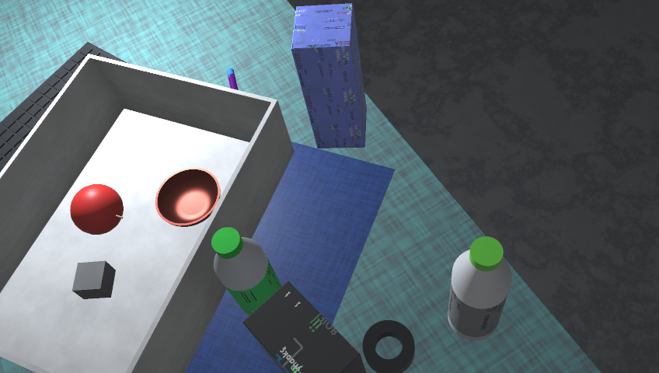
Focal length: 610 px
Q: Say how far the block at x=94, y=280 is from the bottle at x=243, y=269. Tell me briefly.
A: It comes to 24.9 cm.
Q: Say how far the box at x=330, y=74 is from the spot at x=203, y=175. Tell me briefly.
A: It comes to 24.5 cm.
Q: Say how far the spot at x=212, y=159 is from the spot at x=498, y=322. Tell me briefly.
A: It comes to 45.2 cm.
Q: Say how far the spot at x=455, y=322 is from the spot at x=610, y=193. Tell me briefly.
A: It comes to 112.9 cm.
